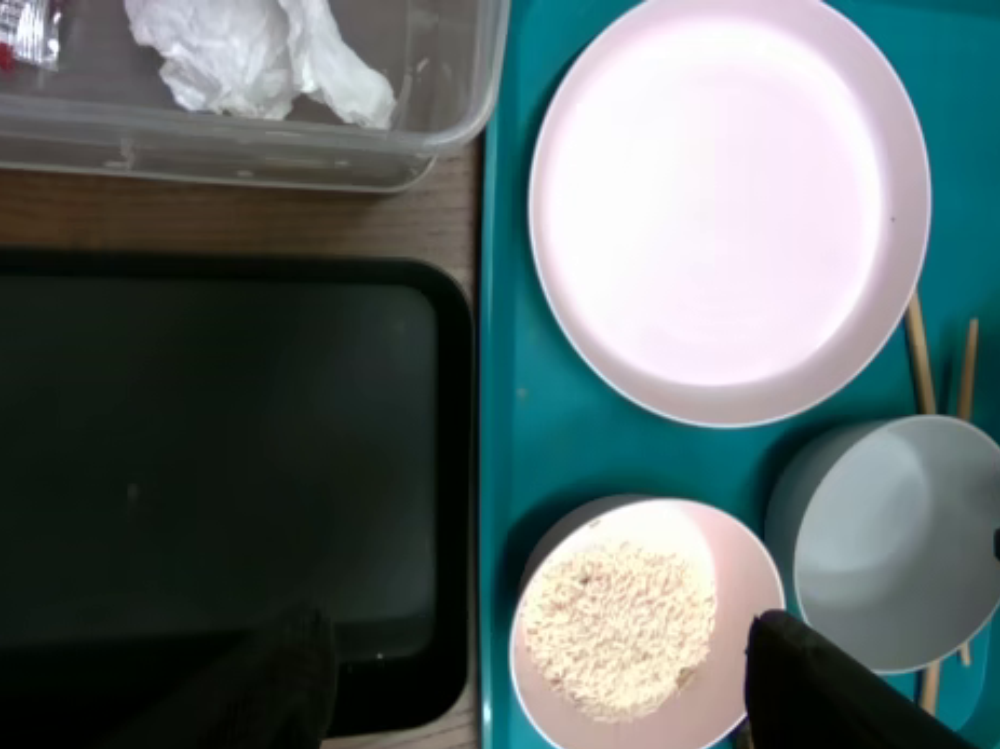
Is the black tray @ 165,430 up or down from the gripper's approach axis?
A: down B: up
A: down
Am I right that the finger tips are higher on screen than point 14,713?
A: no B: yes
B: yes
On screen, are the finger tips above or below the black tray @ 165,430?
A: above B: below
B: below
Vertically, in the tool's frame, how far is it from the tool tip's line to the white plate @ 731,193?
Up 0.013 m
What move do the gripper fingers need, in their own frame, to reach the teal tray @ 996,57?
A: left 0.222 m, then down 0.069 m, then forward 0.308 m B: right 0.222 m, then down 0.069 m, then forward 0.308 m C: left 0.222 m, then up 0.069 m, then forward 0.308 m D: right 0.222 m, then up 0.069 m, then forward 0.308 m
D: right 0.222 m, then up 0.069 m, then forward 0.308 m
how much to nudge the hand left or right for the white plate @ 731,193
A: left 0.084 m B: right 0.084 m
B: right 0.084 m
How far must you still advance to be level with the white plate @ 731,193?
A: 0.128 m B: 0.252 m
B: 0.252 m
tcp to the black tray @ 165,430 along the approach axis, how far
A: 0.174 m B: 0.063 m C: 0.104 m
A: 0.174 m
